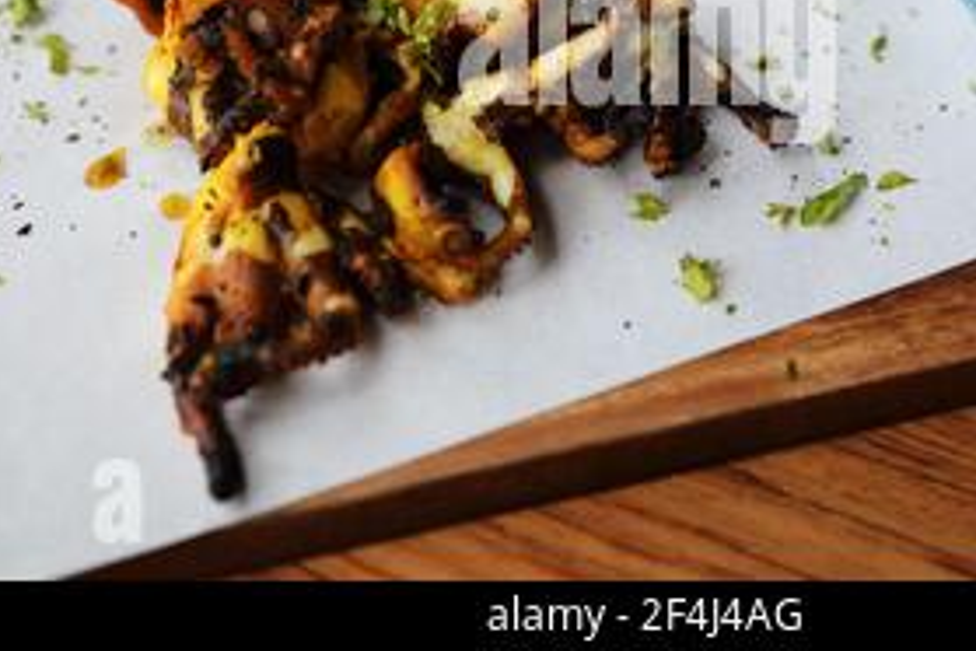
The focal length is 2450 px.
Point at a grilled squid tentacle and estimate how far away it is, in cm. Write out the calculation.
Location: (253, 292)
Edge pixels: (215, 491), (285, 134)
Apparent size = √((285 - 215)² + (491 - 134)²) = 364 px
Real size ≈ 6.2 cm
Depth = focal length × real size / apparent size = 2450 × 6.2 / 364 = 41.7 cm
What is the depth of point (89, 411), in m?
0.421
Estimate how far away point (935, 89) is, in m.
0.474
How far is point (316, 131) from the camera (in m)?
0.437
